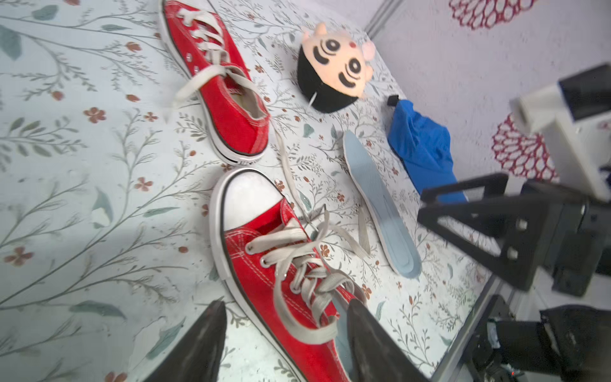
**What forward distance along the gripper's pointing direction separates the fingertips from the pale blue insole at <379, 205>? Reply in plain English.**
The axial distance from the jaws to the pale blue insole at <379, 205> is 23.0 centimetres.

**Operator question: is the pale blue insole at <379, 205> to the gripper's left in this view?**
No

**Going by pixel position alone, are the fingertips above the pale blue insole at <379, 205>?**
No.

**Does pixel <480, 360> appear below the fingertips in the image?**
Yes.

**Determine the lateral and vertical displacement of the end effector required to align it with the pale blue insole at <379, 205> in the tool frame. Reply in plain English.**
The sideways and vertical offset from the gripper's axis to the pale blue insole at <379, 205> is 14.2 centimetres right and 8.7 centimetres down.

